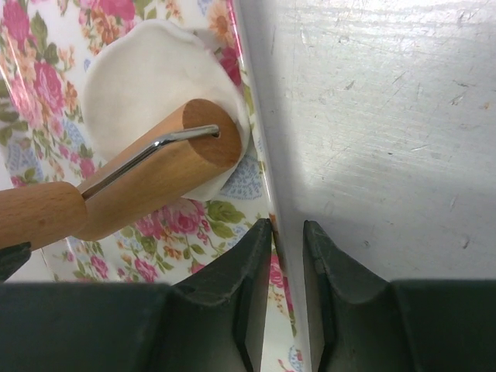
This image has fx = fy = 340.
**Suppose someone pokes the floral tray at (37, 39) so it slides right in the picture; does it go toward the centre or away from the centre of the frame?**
toward the centre

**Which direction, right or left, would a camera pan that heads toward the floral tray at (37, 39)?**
left

